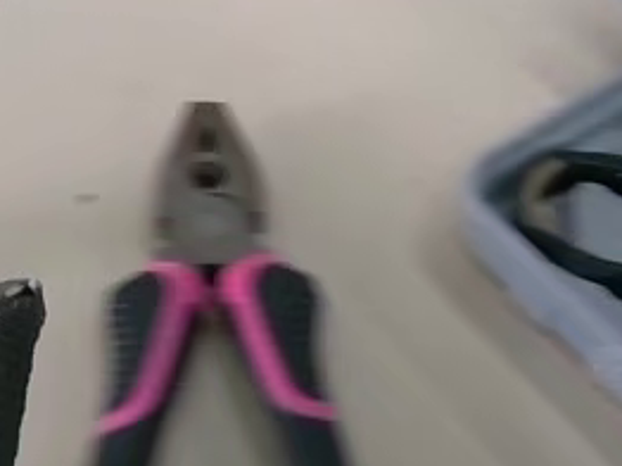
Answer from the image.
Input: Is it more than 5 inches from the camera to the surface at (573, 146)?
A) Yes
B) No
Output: A)
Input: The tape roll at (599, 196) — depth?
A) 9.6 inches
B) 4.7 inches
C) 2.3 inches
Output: A)
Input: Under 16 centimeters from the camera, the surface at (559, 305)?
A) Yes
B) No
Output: B)
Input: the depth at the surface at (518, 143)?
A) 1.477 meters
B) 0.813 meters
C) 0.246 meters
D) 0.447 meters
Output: C)
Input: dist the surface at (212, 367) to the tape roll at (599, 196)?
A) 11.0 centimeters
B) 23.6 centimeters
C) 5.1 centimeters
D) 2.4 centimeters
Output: A)
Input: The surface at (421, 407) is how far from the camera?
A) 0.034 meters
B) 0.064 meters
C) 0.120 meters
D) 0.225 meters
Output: D)
